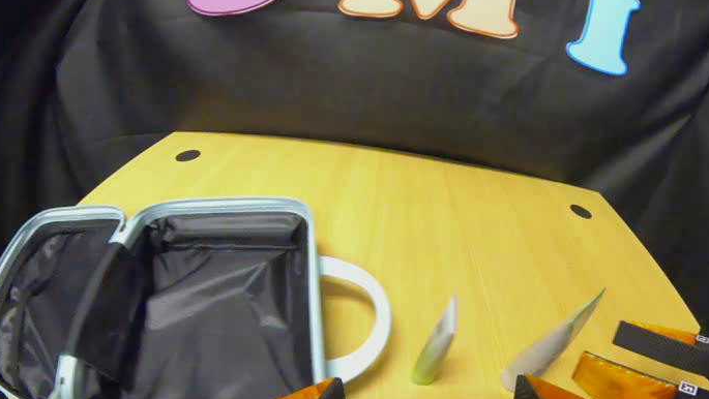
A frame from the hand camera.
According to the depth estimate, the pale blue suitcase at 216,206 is 0.393 metres from the camera.
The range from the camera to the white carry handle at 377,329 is 0.286 metres.
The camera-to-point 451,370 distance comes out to 0.283 metres.
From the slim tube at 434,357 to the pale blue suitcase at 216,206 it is 0.317 metres.
